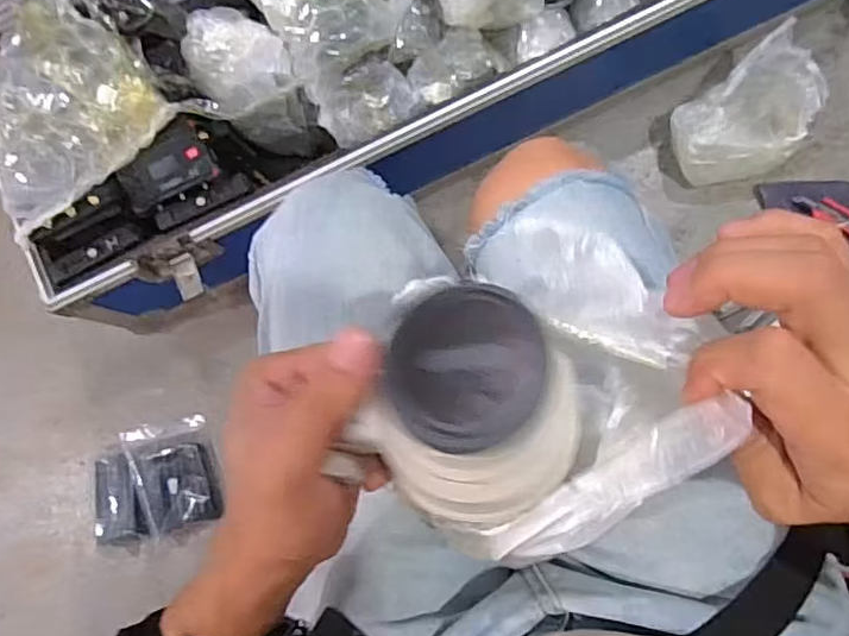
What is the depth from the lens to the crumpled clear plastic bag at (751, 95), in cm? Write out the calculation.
Edge pixels: (680, 176), (819, 65)
Physical span across the line of sight: about 23.3 cm
Apparent span = sqrt((819 - 680)^2 + (176 - 65)^2) = 178 px
Focal length: about 670 px
Distance from the camera = focal length * physical span / apparent span = 670 * 23.3 / 178 = 87.7 cm
